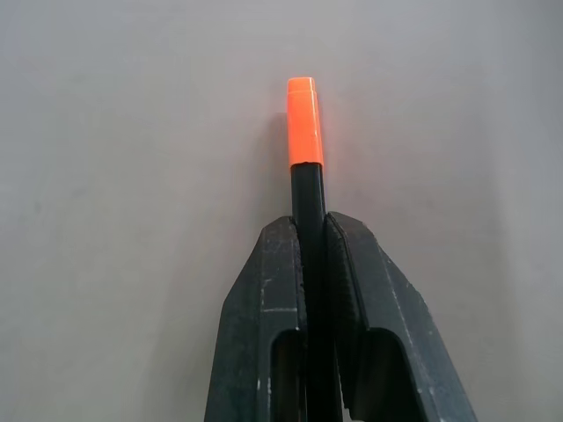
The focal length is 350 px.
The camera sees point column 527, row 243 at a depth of 9.3 centimeters.
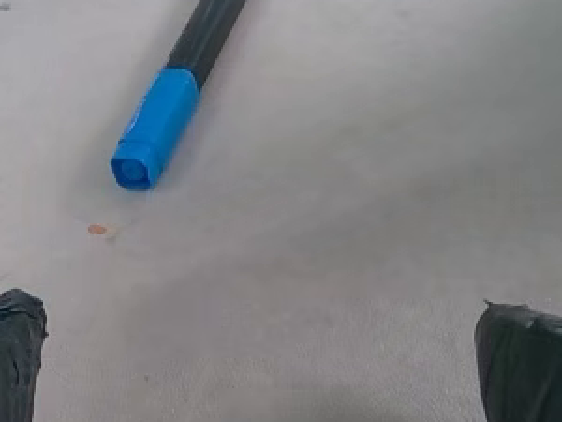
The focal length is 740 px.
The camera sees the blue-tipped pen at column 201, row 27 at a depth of 19.1 centimeters.
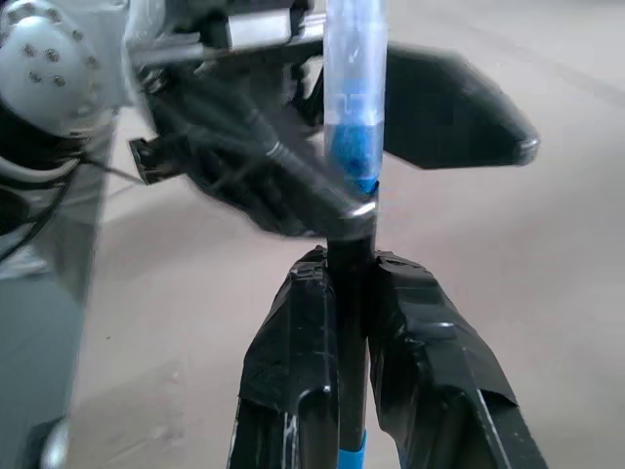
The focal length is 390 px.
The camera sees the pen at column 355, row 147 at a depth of 7.5 centimeters.
